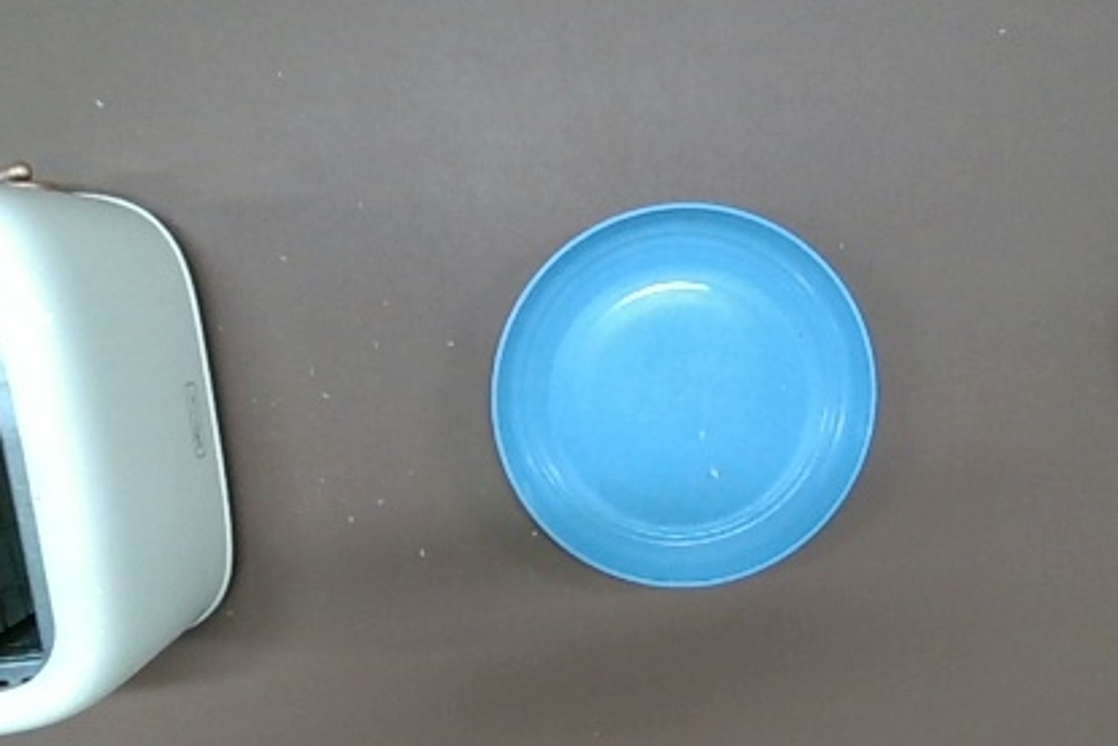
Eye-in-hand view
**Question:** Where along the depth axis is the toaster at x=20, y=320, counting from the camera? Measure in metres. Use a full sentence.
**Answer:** In camera coordinates, the toaster at x=20, y=320 has a depth of 0.393 metres.

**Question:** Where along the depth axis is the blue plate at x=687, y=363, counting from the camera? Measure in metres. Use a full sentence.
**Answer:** In camera coordinates, the blue plate at x=687, y=363 has a depth of 0.554 metres.

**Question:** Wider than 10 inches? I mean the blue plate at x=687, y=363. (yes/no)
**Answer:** No.

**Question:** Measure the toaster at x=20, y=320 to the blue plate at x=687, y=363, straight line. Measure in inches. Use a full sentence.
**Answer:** The direct distance between the toaster at x=20, y=320 and the blue plate at x=687, y=363 works out to 12.3 inches.

